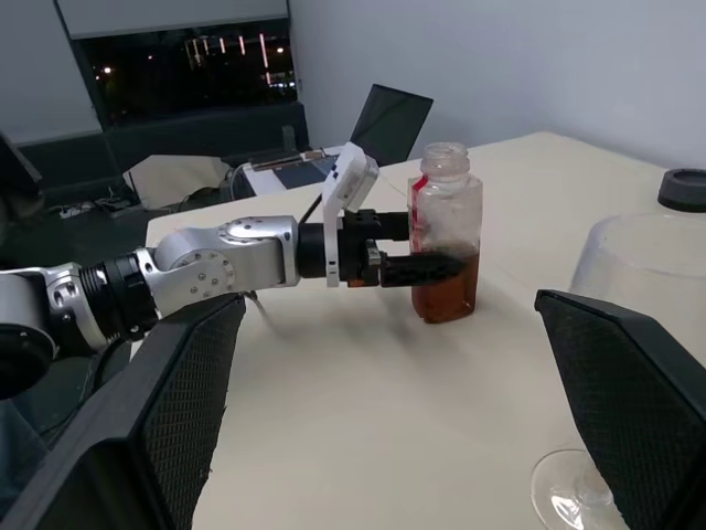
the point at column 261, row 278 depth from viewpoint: 14 in
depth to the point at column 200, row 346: 3 in
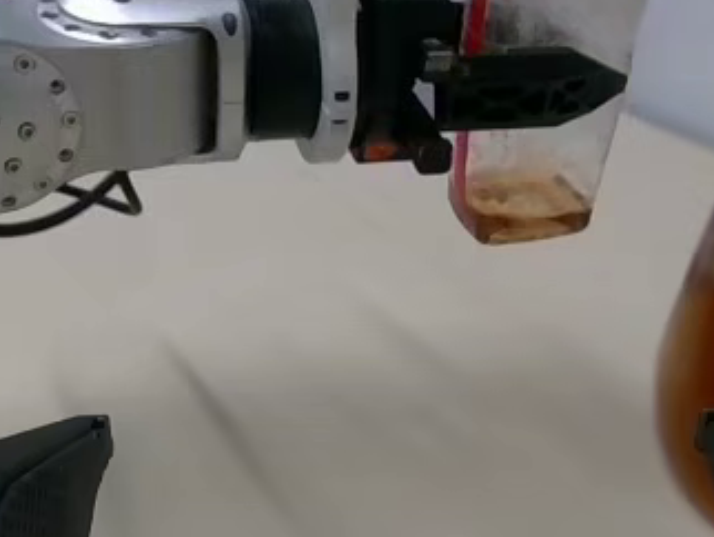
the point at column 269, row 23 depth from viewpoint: 11 in
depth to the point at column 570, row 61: 12 in
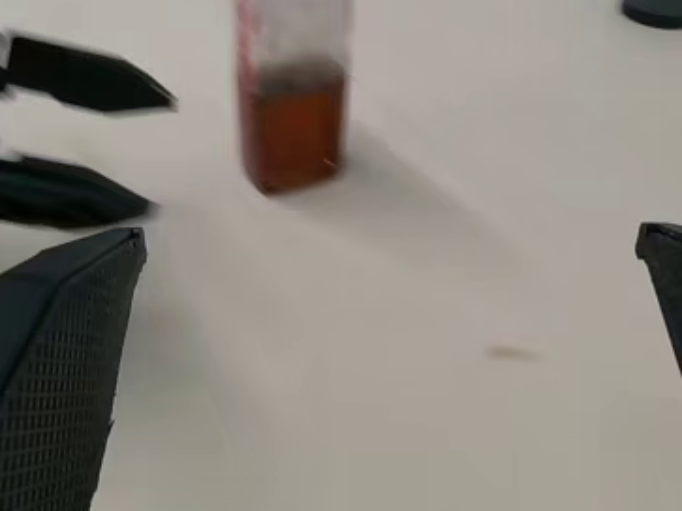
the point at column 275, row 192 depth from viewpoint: 16 in
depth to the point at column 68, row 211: 11 in
